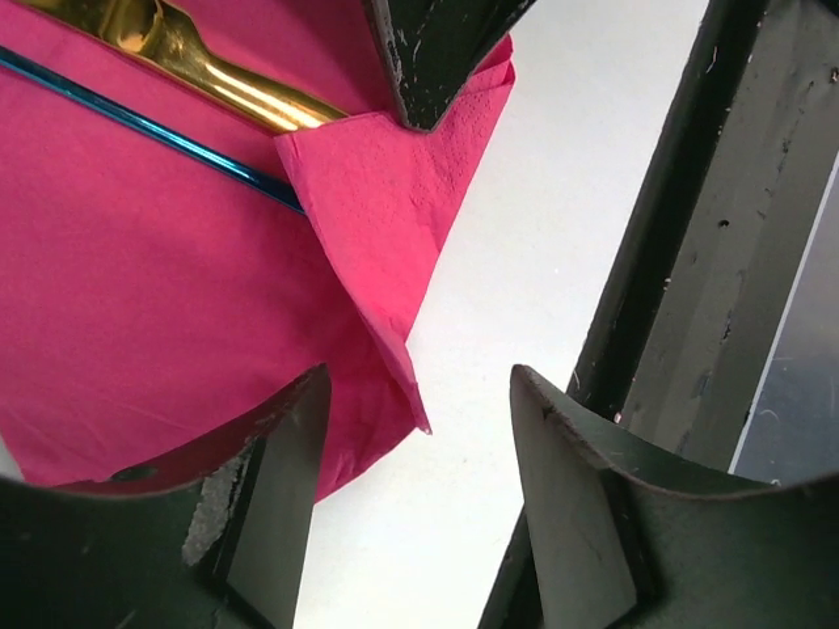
Operator: Between saying the thin blue fork at (146, 125) is on the photo's right and saying it is on the photo's left, which is the mistake, the second or the first?
Robot: the first
Operator: If the gripper moves left in the camera's view, relative to the thin blue fork at (146, 125) is it heading toward it or away from it?
Robot: toward it
